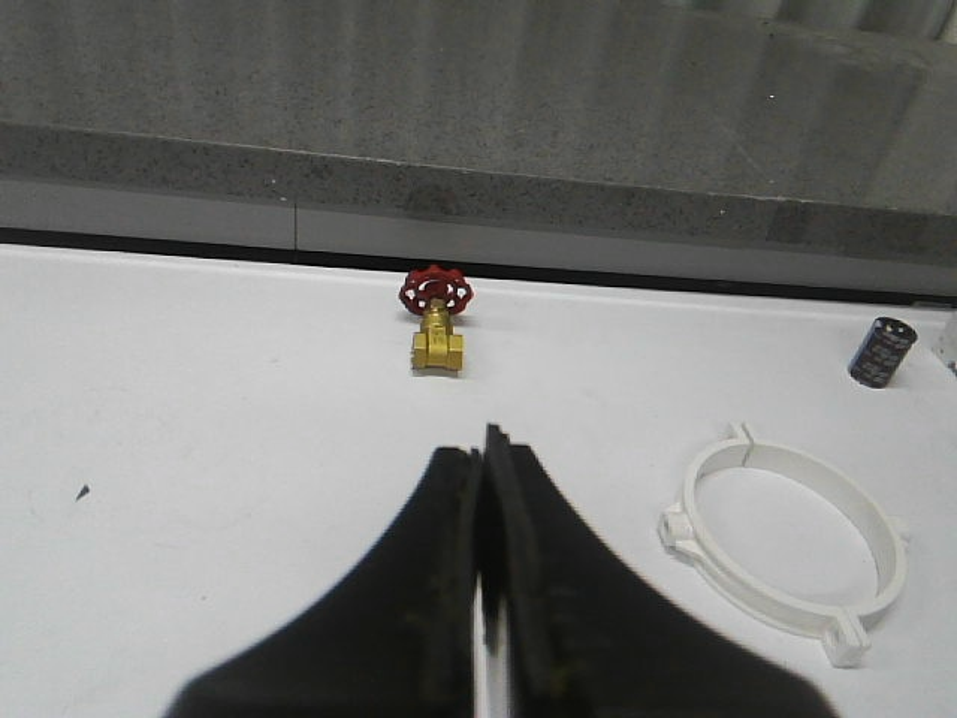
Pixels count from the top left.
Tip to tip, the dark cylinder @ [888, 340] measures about 5.1 cm.
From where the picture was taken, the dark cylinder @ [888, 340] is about 52.1 cm away.
